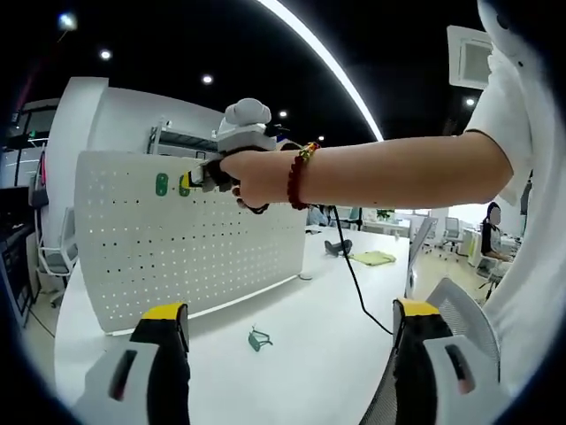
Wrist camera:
**Tell me the distance between the long light strip @ column 324, row 57 and the spot at pixel column 148, row 336. Give it in inches.**
Approximately 88.2 inches

**Given the spot at pixel column 236, row 227 and the long light strip @ column 324, row 57, return the one closer to the camera.**
The spot at pixel column 236, row 227

**Looking at this photo, what's the depth of the spot at pixel column 355, row 155? Give it in inches.**
Approximately 5.8 inches

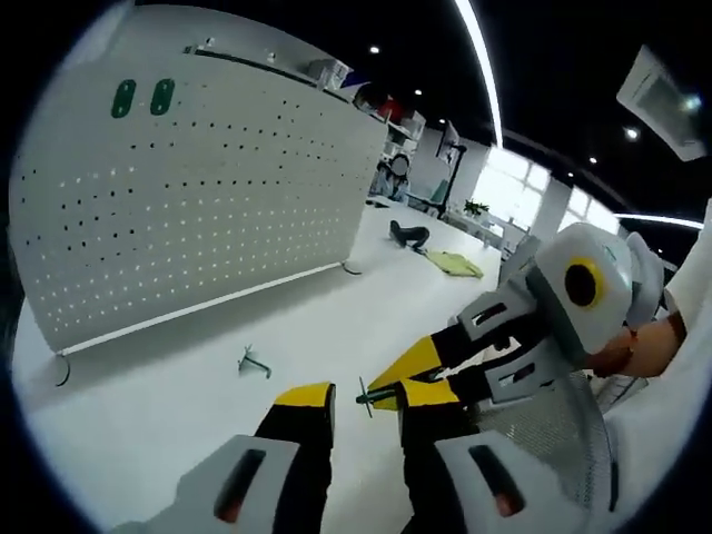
**Tell me the distance between the spot at pixel column 197, row 306 and the spot at pixel column 320, row 364. Give it in inches.**
Approximately 9.1 inches

**Given the spare small grey metal hook @ column 254, row 362 and the thin green-and-metal hook assembly @ column 367, row 395, return the one closer to the camera.**
The thin green-and-metal hook assembly

**Looking at this photo, what's the depth of the spot at pixel column 270, row 117? Give it in inches.**
Approximately 10.5 inches

